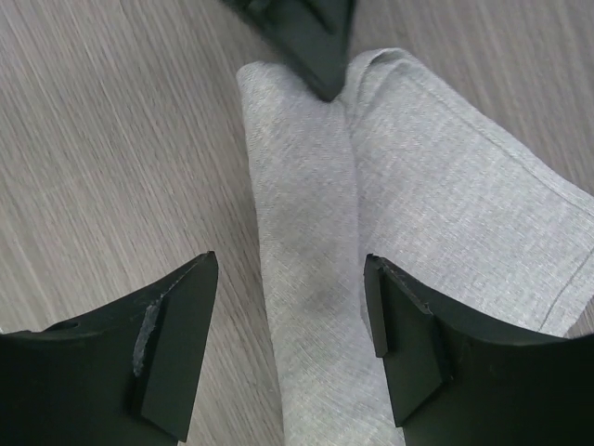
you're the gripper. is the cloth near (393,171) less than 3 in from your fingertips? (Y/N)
N.

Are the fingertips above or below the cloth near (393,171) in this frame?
Below.

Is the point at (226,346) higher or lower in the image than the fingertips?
Lower.

